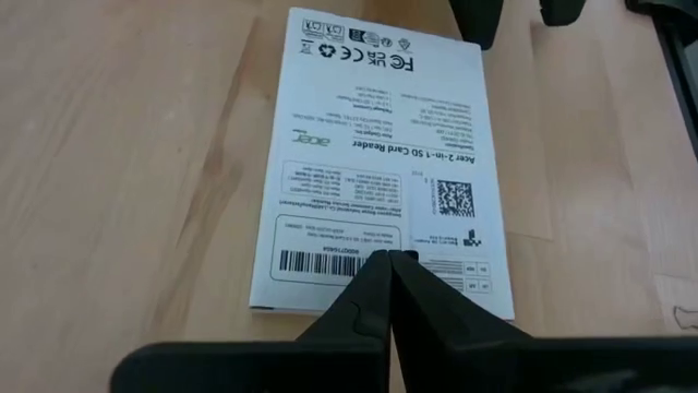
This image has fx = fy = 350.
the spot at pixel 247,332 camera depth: 0.114m
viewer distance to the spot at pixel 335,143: 0.138m
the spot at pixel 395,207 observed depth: 0.133m
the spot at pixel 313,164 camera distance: 0.134m
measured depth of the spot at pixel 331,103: 0.145m
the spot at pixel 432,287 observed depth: 0.079m
